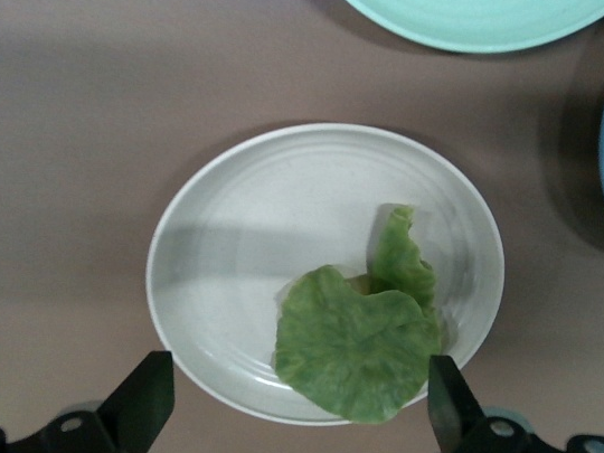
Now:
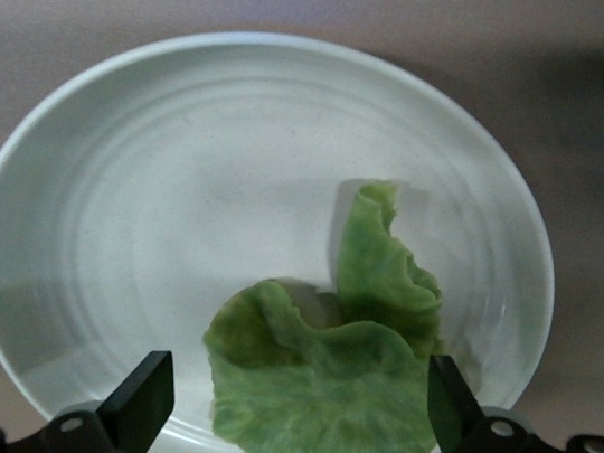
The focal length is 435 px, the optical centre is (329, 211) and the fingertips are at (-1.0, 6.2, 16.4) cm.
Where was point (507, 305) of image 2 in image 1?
[475, 285]
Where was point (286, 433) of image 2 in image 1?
[325, 375]
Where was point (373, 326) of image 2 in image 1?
[397, 294]
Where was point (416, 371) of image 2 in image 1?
[419, 326]
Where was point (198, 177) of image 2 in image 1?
[290, 198]
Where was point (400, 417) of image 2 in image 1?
[404, 361]
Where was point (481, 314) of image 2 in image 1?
[459, 290]
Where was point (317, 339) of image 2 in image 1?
[357, 304]
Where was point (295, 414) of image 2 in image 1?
[331, 361]
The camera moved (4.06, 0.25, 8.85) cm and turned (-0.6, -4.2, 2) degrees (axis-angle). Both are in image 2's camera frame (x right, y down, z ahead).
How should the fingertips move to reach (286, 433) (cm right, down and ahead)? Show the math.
Same point in image 1: (325, 375)
Lens distortion: small
Without the rotation = (325, 375) rotated by (0.6, 4.2, -2) degrees = (363, 370)
Disparity in x = 363 - 286 = 77 px
Pixels from centre = 363 - 329 = 34 px
Depth = (focal length * move right - pixels from centre * move ahead) / disparity = (435 * 4.06 - 34 * 8.85) / 77 = (1766.1 - 300.9) / 77 = 1465.2 / 77 = 19.0 cm
Right of the camera = (x - centre x) * depth / focal length = (286 - 329) * 19.0 / 435 = -1.9 cm
Down from the camera = (y - centre y) * depth / focal length = (433 - 211) * 19.0 / 435 = 9.7 cm
Offset = (right, down, depth) - fingertips = (-1.9, 9.7, 19.0) - (-1.0, 6.2, 16.4) = (-0.9, 3.5, 2.6) cm
Would closing now pinch that exact spot? no
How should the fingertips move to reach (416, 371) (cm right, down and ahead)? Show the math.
Same point in image 1: (419, 326)
Lens distortion: small
Without the rotation = (419, 326) rotated by (0.6, 4.2, -2) degrees = (457, 319)
Disparity in y = 319 - 371 = -52 px
Pixels from centre = 319 - 211 = 108 px
Depth = (focal length * move down - pixels from centre * move ahead) / disparity = (435 * 0.25 - 108 * 8.85) / (-52) = (108.75 - 955.8) / (-52) = -847.05 / (-52) = 16.3 cm
Right of the camera = (x - centre x) * depth / focal length = (416 - 329) * 16.3 / 435 = 3.3 cm
Down from the camera = (y - centre y) * depth / focal length = (371 - 211) * 16.3 / 435 = 6.0 cm
Offset = (right, down, depth) - fingertips = (3.3, 6.0, 16.3) - (-1.0, 6.2, 16.4) = (4.3, -0.2, -0.1) cm
Would closing now pinch that exact spot? maybe
